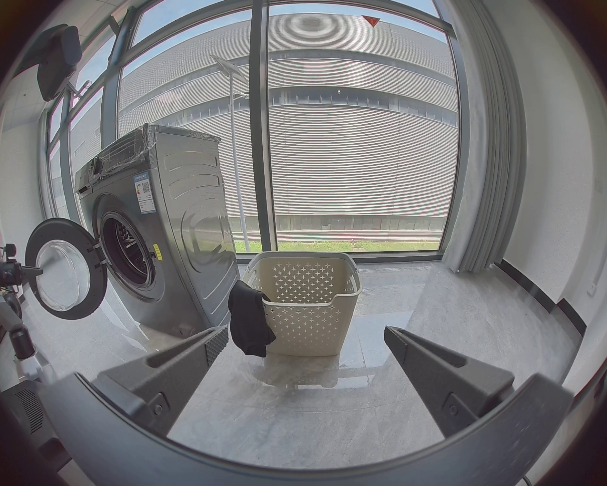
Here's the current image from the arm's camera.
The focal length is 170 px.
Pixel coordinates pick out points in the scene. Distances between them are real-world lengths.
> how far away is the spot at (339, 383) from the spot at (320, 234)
0.94 metres.
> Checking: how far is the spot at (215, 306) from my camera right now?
0.63 metres.
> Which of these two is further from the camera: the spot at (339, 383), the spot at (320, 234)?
The spot at (320, 234).
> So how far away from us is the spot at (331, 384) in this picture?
0.49 metres.
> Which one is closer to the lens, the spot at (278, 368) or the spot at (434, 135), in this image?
The spot at (278, 368).
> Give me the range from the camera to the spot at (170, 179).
0.38 metres.
